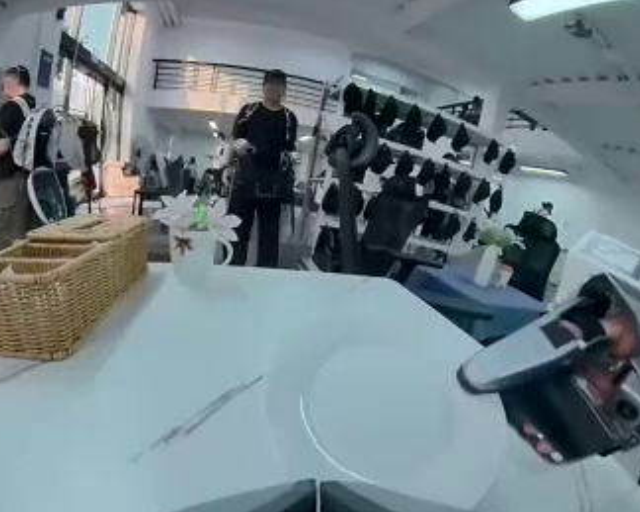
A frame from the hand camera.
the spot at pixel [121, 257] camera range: 38 centimeters.
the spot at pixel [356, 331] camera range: 41 centimeters.
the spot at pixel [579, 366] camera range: 15 centimeters.
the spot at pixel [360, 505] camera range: 7 centimeters.
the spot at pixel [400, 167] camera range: 273 centimeters.
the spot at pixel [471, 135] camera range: 279 centimeters.
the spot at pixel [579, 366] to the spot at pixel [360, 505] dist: 17 centimeters.
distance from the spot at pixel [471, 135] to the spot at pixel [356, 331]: 308 centimeters.
